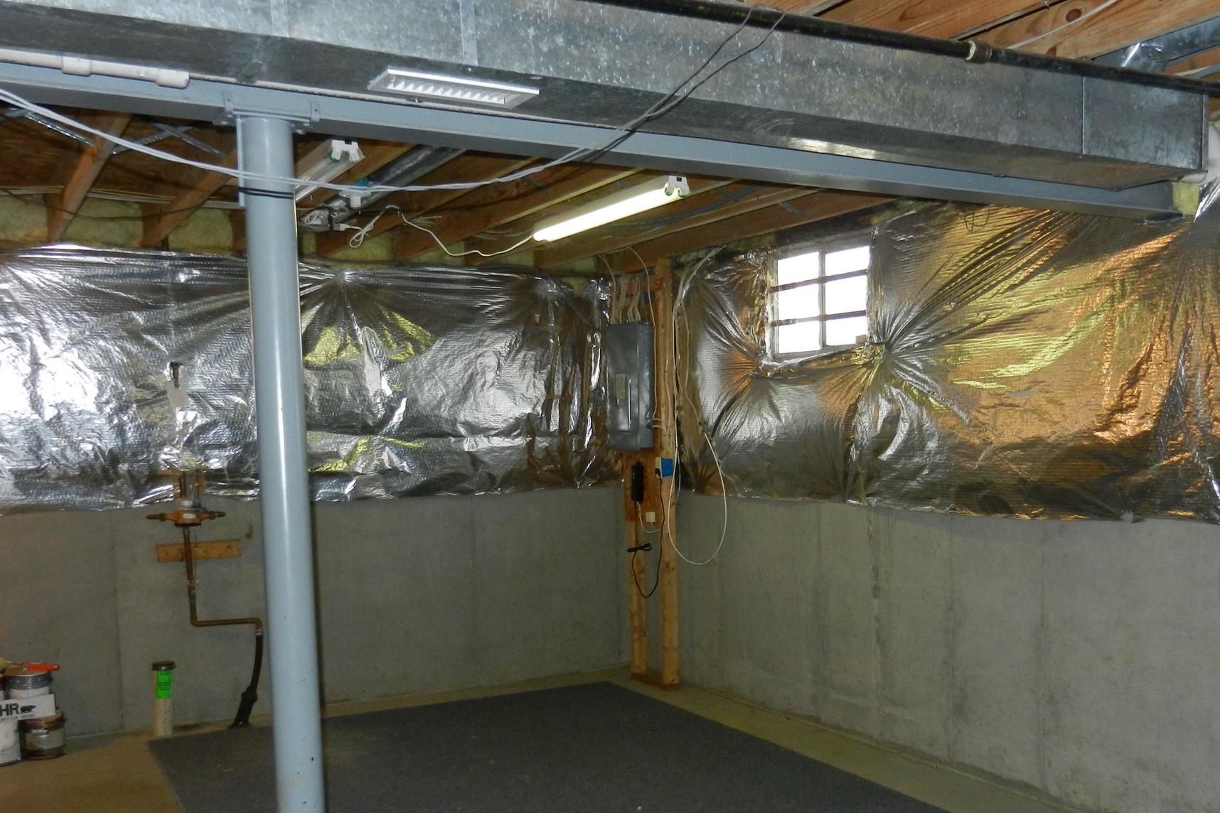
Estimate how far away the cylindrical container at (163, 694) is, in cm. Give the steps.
Endpoints: (163, 661), (163, 737)
Actual size ≈ 38.3 cm
Size in the image = 737 − 661 = 76 px
Focal length ≈ 1220 px
Depth = focal length × actual size / size in the image = 1220 × 38.3 / 76 = 614.8 cm
